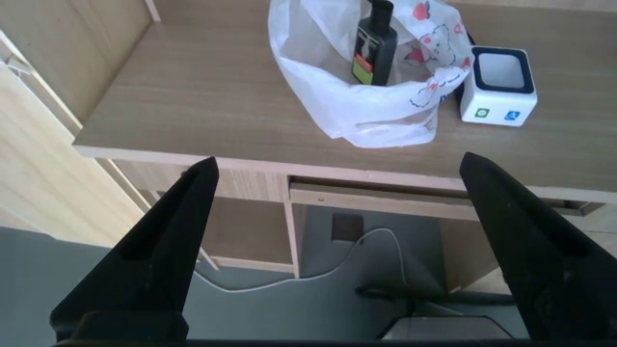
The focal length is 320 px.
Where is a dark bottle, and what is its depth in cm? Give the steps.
Pixel: (376, 39)
Endpoints: (357, 39), (397, 45)
Apparent span = √((397 − 357)² + (45 − 39)²) = 40 px
Actual span ≈ 6.1 cm
Distance = focal length × actual span ÷ apparent span = 320 × 6.1 ÷ 40 = 48.8 cm
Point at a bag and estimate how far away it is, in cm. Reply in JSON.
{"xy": [382, 117], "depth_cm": 40.5}
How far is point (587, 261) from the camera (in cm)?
7.6
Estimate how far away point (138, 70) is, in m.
0.546
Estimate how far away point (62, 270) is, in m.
1.108
